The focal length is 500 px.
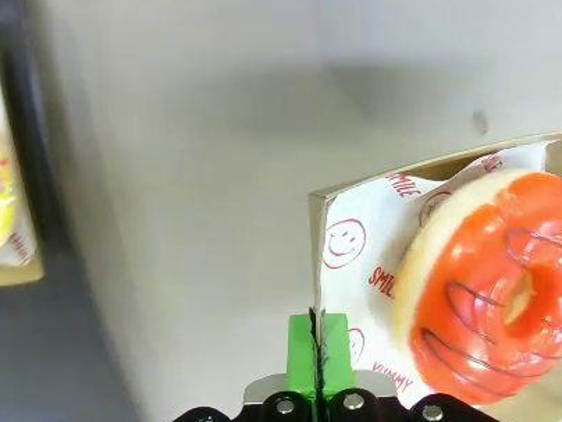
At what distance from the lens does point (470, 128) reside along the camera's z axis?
0.295m

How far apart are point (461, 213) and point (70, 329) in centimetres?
28.3

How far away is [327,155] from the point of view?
29.7 cm

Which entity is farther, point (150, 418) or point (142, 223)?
point (150, 418)

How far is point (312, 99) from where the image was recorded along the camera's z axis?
284mm

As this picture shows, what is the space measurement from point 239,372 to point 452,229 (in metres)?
0.246

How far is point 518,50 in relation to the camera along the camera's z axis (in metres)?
0.279

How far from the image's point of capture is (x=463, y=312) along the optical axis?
151 mm

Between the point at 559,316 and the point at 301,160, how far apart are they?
0.176m

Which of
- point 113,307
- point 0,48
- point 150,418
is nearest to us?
point 0,48

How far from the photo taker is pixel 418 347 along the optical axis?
162mm

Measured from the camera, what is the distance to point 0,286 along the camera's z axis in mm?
281

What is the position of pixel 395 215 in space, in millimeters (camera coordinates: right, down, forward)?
(35, 1, 151)

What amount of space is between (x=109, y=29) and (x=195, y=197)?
0.364 ft

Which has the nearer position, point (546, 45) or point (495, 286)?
point (495, 286)

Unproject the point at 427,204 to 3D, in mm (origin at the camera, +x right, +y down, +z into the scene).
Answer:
(46, -2, 152)

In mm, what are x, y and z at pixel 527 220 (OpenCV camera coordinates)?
(79, 4, 148)

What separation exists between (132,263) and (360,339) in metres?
0.191

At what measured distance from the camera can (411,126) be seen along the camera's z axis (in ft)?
0.960

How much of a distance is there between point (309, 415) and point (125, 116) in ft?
0.736

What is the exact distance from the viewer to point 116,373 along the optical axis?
34.3 cm

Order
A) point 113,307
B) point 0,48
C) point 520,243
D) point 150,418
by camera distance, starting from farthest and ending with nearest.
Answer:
point 150,418 > point 113,307 > point 0,48 > point 520,243

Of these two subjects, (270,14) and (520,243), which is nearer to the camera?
(520,243)
